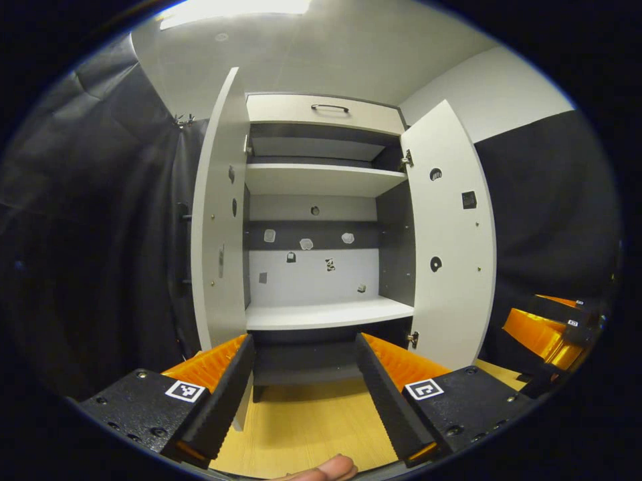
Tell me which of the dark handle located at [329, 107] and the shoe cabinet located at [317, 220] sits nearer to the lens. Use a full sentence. Checking the dark handle located at [329, 107] against the shoe cabinet located at [317, 220], the one with less depth is the dark handle.
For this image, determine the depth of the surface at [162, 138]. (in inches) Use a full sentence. The range from the camera to the surface at [162, 138] is 13.5 in.
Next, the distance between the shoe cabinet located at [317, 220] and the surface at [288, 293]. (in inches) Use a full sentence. The real-world distance between the shoe cabinet located at [317, 220] and the surface at [288, 293] is approximately 6.3 in.
